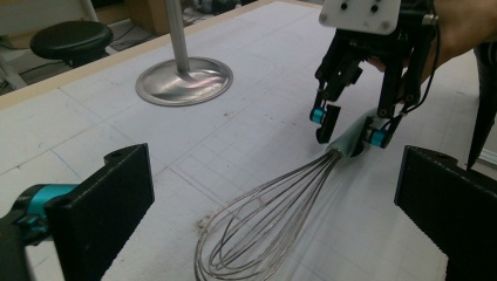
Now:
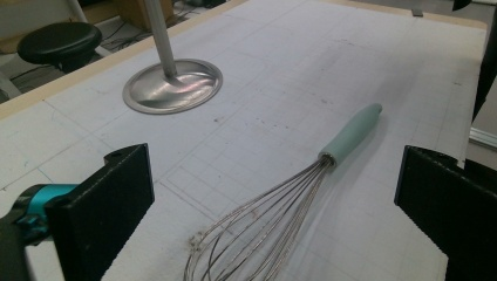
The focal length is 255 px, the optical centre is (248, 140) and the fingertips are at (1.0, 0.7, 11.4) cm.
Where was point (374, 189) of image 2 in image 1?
[379, 184]
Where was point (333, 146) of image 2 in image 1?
[340, 142]
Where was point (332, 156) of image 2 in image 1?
[340, 150]
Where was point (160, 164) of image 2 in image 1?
[170, 152]
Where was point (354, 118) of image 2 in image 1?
[360, 119]
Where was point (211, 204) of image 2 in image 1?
[219, 190]
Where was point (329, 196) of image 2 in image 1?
[336, 188]
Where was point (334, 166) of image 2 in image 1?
[341, 160]
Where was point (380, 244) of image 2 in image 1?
[383, 235]
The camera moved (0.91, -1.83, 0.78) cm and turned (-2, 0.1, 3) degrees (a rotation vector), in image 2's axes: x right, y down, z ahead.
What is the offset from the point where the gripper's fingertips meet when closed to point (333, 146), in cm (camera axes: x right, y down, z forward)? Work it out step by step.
Same point in image 1: (340, 142)
Lens distortion: small
Corrected for the turn = (340, 142) rotated by (2, -0.1, -3) degrees = (339, 128)
Shift in y = 128 - 146 = -18 px
Pixels from centre = 128 - 140 = -12 px
Depth = (focal length · move down - pixels from centre · move ahead) / shift = (255 · (-1.83) - (-12) · 0.78) / (-18) = (-466.65 - (-9.36)) / (-18) = -457.29 / (-18) = 25.4 cm
Right of the camera = (x - centre x) · depth / focal length = (333 - 248) · 25.4 / 255 = 8.5 cm
Down from the camera = (y - centre y) · depth / focal length = (146 - 140) · 25.4 / 255 = 0.6 cm
Offset = (right, down, depth) - fingertips = (8.5, 0.6, 25.4) - (1.0, 0.7, 11.4) = (7.5, -0.1, 14.0) cm
Between the fingers? no
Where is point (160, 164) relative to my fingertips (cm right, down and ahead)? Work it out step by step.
Same point in image 1: (170, 152)
Lens distortion: small
Corrected for the turn = (170, 152) rotated by (2, -0.1, -3) degrees = (170, 147)
Shift in y = 147 - 164 = -17 px
Pixels from centre = 147 - 140 = 7 px
Depth = (focal length · move down - pixels from centre · move ahead) / shift = (255 · (-1.83) - 7 · 0.78) / (-17) = (-466.65 - 5.46) / (-17) = -472.11 / (-17) = 27.8 cm
Right of the camera = (x - centre x) · depth / focal length = (160 - 248) · 27.8 / 255 = -9.6 cm
Down from the camera = (y - centre y) · depth / focal length = (164 - 140) · 27.8 / 255 = 2.6 cm
Offset = (right, down, depth) - fingertips = (-9.6, 2.6, 27.8) - (1.0, 0.7, 11.4) = (-10.6, 1.9, 16.4) cm
Between the fingers? no
